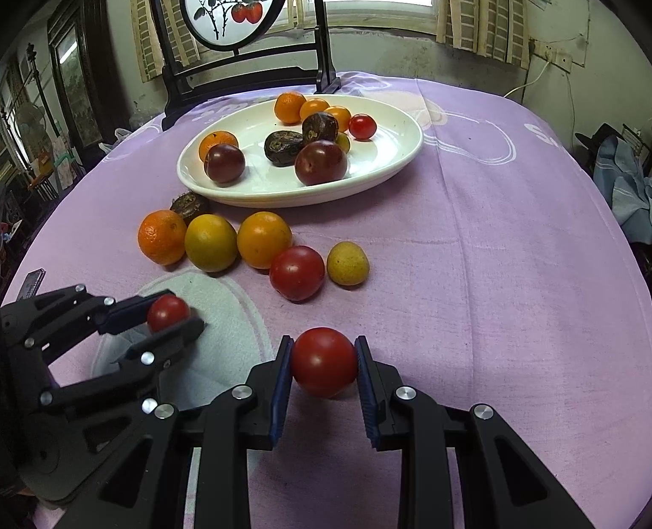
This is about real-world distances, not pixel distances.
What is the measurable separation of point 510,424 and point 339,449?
0.094m

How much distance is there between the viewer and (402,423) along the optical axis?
2.58 inches

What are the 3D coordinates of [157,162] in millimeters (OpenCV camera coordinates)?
(-250, -156, 310)

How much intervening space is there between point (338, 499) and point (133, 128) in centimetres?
177.3

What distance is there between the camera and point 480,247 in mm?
170

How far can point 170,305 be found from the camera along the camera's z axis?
0.445 feet

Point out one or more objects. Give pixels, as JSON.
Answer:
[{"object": "white plate", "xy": [404, 154]}]

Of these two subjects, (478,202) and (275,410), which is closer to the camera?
(275,410)

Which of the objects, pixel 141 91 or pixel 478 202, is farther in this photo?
pixel 141 91

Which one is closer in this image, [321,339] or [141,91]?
[321,339]

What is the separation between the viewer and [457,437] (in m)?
0.060

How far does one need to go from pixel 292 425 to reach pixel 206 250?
117mm

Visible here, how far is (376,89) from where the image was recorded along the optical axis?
381mm

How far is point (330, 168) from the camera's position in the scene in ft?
0.603

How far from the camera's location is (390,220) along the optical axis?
195mm

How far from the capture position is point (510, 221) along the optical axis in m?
0.181

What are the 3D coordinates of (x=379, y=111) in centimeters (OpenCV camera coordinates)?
(6.8, -19.4, 28.5)

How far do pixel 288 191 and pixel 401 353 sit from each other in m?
0.121
